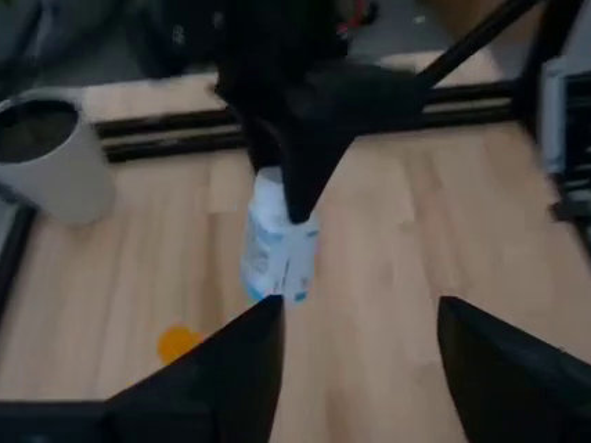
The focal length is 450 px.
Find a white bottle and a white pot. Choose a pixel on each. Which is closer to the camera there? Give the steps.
White bottle: pixel (280, 242), depth ≈ 28.7 cm
White pot: pixel (58, 176), depth ≈ 53.2 cm
Compare the depths: 28.7 < 53.2
Closer to the camera: white bottle
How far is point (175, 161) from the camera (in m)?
0.682
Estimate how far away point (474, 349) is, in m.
0.087
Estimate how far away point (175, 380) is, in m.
0.064
